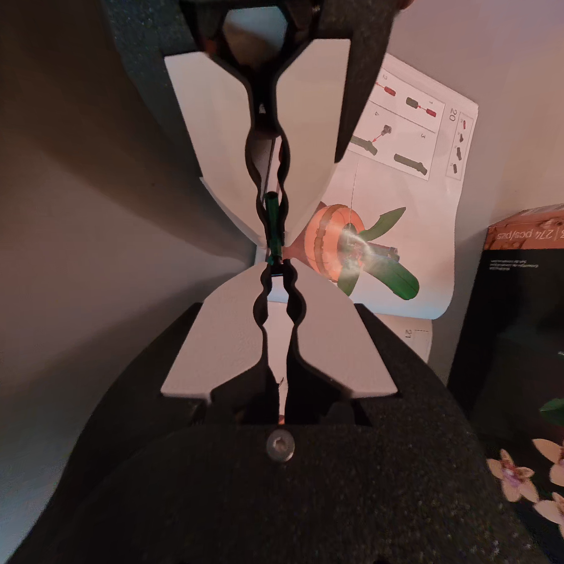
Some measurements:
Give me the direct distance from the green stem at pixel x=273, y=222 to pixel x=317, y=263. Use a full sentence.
The green stem at pixel x=273, y=222 and pixel x=317, y=263 sit about 61 millimeters from each other.
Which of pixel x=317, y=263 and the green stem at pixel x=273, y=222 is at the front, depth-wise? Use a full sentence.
Measured from the camera, the closer of pixel x=317, y=263 and the green stem at pixel x=273, y=222 is the green stem at pixel x=273, y=222.
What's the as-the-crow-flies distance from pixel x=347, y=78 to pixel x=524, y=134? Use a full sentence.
A straight line from pixel x=347, y=78 to pixel x=524, y=134 would be 271 millimeters long.
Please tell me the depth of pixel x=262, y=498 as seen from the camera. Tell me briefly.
Pixel x=262, y=498 appears at a camera distance of 42 millimeters.
